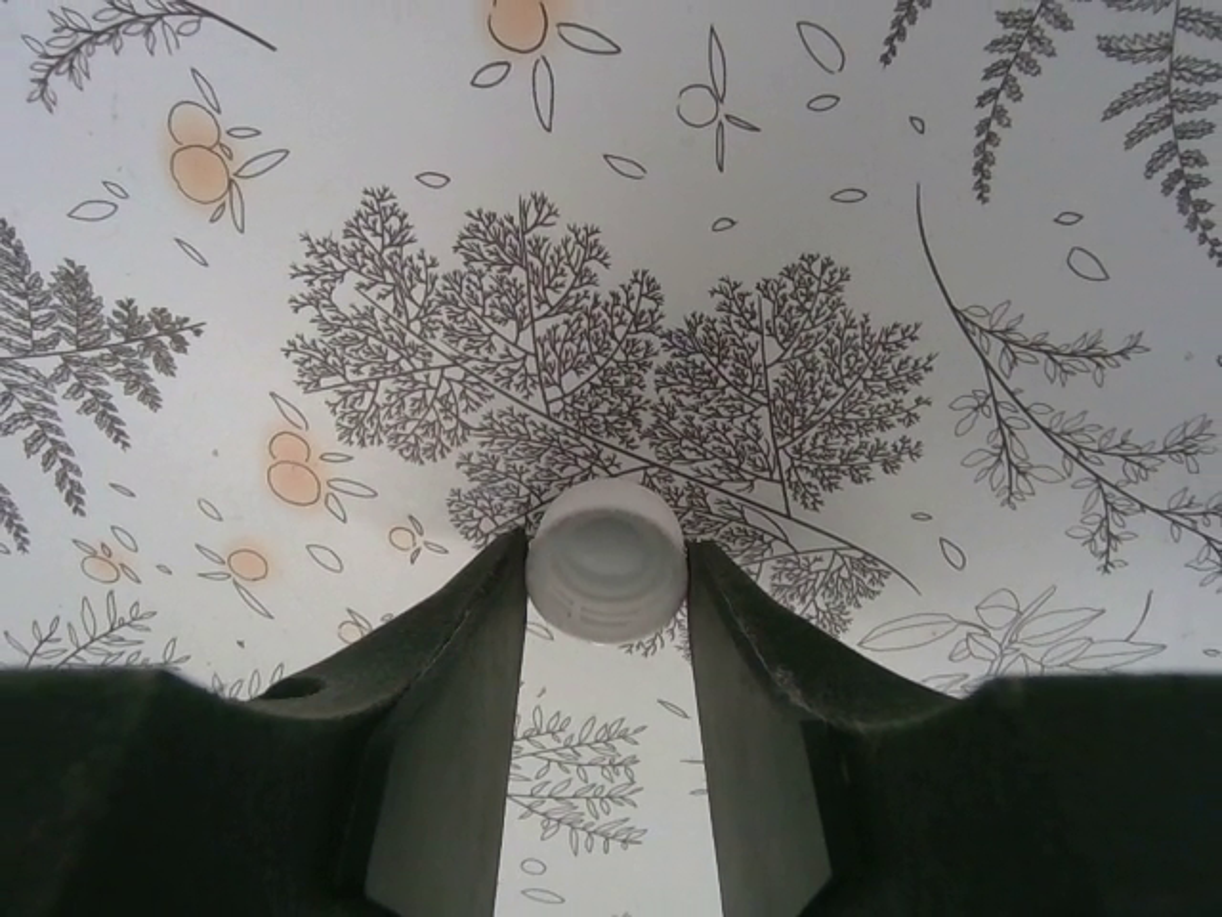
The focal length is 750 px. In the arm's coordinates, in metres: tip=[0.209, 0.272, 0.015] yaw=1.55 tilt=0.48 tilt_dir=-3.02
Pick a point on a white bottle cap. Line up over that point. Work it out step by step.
White bottle cap: at (608, 558)
Spot straight below the gripper: (606, 552)
Error right in the picture ≈ 0.001 m
Error up in the picture ≈ 0.005 m
Picture right, in the arm's axes = (cos(yaw), sin(yaw)) = (cos(1.55), sin(1.55)) = (0.021, 1.000)
Picture up, in the arm's axes = (-sin(yaw), cos(yaw)) = (-1.000, 0.021)
Move = error right × picture right + error up × picture up = 0.001 × (0.021, 1.000) + 0.005 × (-1.000, 0.021) = (-0.005, 0.001) m
New position = tip + move = (0.209, 0.272) + (-0.005, 0.001) = (0.204, 0.273) m
Distance to move = √((-0.005)² + 0.001²) = 0.005 m
Lined up before the move (within 0.02 m)? 0.005 < 0.02, so yes
